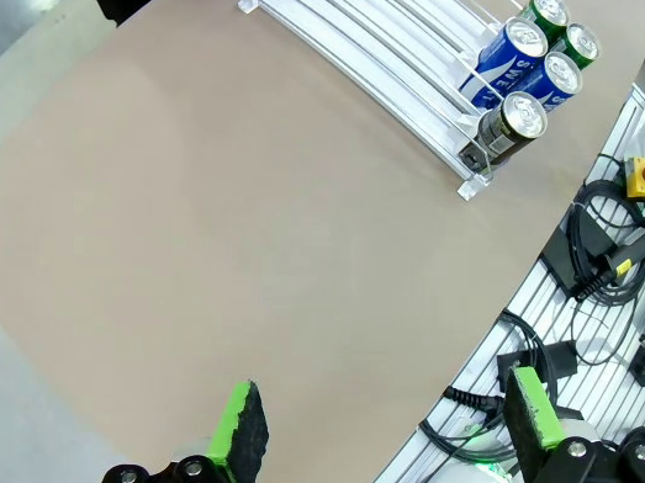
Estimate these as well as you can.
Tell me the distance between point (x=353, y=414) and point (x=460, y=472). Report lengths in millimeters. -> roughly 243 millimeters
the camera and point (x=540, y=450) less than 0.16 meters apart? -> Yes.
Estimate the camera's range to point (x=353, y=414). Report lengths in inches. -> Point (x=353, y=414) sits about 18 inches away.
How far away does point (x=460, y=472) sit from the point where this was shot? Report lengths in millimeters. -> That's 560 millimeters.
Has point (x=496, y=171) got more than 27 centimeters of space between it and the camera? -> Yes.
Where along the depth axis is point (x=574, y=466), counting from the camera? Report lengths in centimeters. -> The depth is 8 centimeters.
